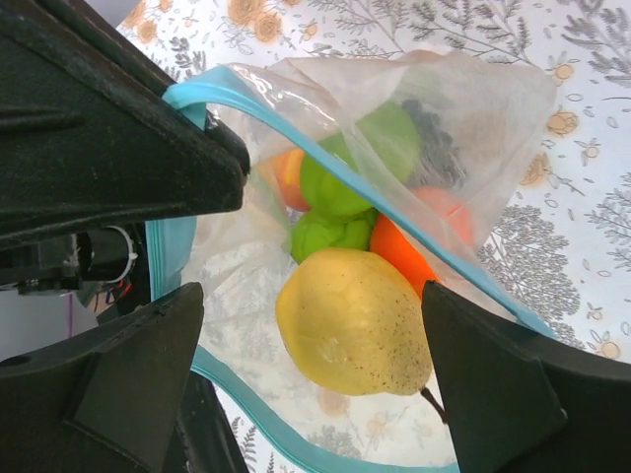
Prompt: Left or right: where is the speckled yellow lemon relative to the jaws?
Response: right

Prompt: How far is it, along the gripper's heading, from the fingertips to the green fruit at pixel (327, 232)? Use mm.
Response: 83 millimetres

